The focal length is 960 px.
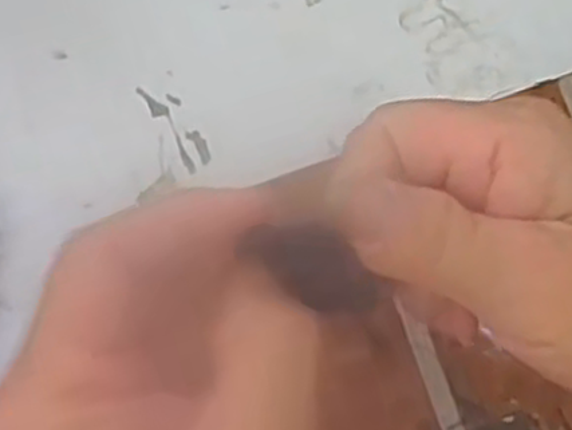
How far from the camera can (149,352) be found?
204mm

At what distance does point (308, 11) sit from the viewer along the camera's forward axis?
18.78 inches

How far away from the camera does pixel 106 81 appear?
18.94 inches

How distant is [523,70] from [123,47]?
199 mm

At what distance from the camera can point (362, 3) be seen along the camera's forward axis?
1.557 feet

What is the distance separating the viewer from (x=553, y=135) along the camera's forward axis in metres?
0.215

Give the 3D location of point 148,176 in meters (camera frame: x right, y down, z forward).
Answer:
(-0.064, -0.019, 0.465)

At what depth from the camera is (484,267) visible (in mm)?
210

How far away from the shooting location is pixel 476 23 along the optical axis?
46.6cm

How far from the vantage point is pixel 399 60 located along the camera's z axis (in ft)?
1.531

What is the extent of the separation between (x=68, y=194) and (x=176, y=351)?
274 mm

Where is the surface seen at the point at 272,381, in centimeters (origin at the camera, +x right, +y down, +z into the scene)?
(-0.2, 3.3, 19.8)

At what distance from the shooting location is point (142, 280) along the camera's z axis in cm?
20.5

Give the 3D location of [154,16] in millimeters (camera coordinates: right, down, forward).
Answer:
(-66, -100, 487)

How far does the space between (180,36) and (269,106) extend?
0.059m

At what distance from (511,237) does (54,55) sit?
13.11 inches

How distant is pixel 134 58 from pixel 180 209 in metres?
0.287
